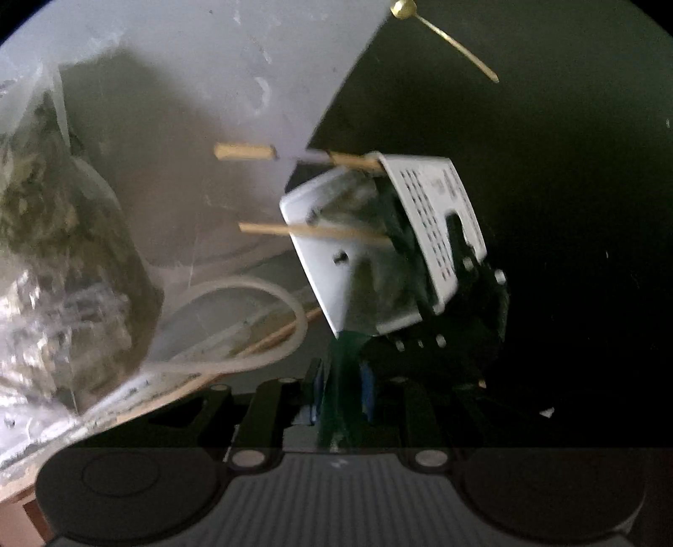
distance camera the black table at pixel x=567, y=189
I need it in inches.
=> 9.2 inches
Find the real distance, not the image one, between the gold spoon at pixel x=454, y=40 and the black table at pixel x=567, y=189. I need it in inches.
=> 7.5 inches
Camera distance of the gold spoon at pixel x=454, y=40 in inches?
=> 9.2 inches
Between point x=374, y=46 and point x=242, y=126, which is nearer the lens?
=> point x=374, y=46
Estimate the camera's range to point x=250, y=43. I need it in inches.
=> 9.1 inches
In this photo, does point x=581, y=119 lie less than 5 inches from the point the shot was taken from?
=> no
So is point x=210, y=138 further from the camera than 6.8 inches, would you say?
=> yes
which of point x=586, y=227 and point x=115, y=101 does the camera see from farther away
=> point x=586, y=227
